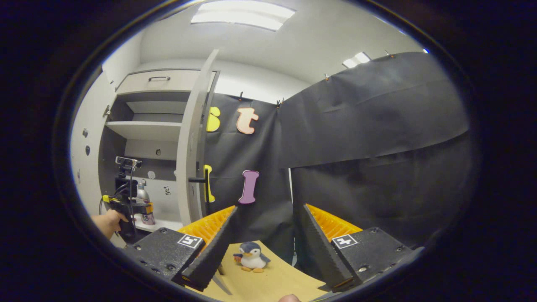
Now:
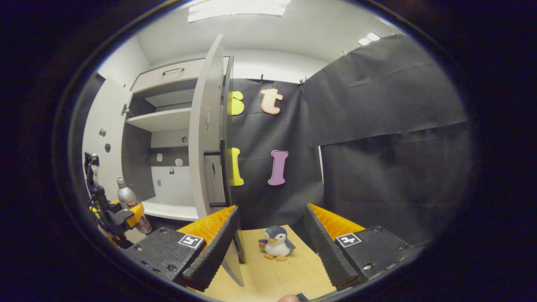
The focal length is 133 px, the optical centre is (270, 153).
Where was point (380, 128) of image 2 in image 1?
[350, 153]
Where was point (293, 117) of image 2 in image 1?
[267, 138]
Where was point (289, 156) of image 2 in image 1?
[260, 176]
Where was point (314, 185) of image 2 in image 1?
[284, 204]
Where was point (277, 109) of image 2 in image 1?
[252, 129]
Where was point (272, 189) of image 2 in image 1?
[243, 207]
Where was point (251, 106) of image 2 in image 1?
[226, 124]
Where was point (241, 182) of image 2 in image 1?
[212, 199]
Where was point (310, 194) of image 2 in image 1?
[279, 213]
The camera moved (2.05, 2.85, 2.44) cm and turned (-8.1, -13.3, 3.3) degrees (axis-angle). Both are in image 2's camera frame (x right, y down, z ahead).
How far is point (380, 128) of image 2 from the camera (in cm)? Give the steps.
Same point in image 1: (350, 153)
Lens distortion: too large to triangulate
Estimated depth ≈ 47.2 cm
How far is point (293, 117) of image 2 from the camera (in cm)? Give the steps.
Same point in image 1: (267, 138)
Lens distortion: too large to triangulate
Estimated depth ≈ 102.6 cm
